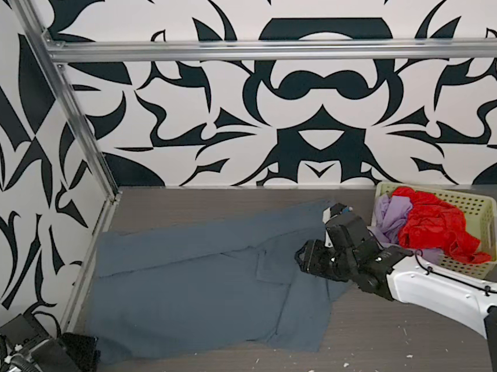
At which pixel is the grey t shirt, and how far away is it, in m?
(237, 275), 1.051 m
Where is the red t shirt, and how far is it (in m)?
(431, 223), 1.003 m
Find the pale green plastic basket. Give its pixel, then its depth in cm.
(481, 213), 114.0 cm
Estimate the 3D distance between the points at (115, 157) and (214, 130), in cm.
29.0
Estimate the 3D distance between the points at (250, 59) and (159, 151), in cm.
37.9
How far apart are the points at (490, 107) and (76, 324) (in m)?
1.119
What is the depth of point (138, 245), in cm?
109.7
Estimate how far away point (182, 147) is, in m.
1.174
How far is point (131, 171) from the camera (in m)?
1.232
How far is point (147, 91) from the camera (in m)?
1.046
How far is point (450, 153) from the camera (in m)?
1.200
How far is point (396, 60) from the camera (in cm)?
100.1
